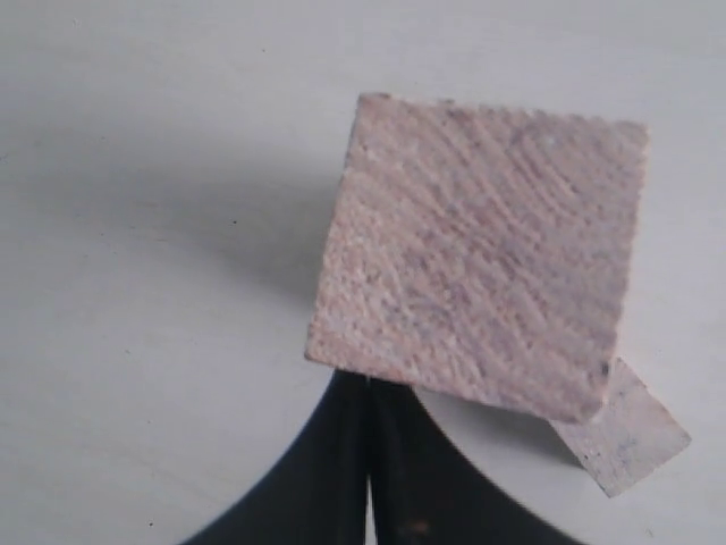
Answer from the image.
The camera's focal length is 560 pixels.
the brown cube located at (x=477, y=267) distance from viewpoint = 9.4 centimetres
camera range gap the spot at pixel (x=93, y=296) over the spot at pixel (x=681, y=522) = 8.3 centimetres
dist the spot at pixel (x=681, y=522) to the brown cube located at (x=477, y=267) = 22.7 centimetres
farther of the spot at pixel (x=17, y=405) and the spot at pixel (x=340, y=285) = the spot at pixel (x=17, y=405)
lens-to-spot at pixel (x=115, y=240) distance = 33.0 centimetres
